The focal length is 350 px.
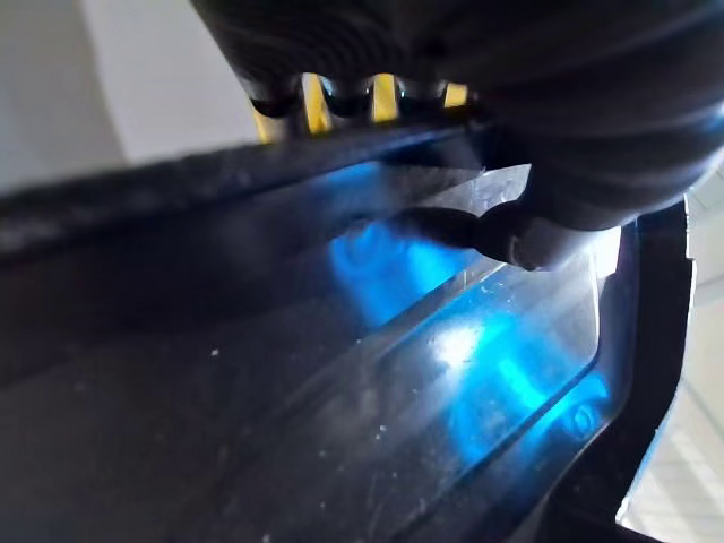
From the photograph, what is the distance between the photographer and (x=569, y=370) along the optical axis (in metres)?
0.20

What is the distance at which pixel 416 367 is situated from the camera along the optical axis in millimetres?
161

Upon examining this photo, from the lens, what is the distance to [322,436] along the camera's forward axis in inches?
5.97

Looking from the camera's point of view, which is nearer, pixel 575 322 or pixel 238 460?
pixel 238 460

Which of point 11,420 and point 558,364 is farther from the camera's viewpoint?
point 558,364

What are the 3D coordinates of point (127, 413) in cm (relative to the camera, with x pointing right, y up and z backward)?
(-7.7, -3.8, -11.2)

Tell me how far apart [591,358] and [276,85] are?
211mm

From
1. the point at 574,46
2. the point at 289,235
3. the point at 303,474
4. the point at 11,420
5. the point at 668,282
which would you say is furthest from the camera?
the point at 668,282

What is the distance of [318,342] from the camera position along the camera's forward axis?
0.431 ft

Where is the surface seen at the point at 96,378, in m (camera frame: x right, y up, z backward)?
(-0.076, -0.024, -0.098)

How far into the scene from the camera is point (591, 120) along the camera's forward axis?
0.06 m

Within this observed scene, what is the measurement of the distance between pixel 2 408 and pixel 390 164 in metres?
0.11

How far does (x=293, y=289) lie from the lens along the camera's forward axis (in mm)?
129

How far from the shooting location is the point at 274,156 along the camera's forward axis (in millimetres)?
85

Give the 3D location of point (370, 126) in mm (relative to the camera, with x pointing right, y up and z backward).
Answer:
(0, 45, -95)

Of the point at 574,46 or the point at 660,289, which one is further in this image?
the point at 660,289

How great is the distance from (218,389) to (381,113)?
4.62 inches

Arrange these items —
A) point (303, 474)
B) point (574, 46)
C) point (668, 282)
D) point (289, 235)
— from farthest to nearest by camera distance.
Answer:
1. point (668, 282)
2. point (303, 474)
3. point (289, 235)
4. point (574, 46)

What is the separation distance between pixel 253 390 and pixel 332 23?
116 millimetres

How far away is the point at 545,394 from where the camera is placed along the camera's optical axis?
192 millimetres

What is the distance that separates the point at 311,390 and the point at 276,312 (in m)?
0.03

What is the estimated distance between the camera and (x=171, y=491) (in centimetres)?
12.7

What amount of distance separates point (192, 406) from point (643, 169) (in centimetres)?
14.4
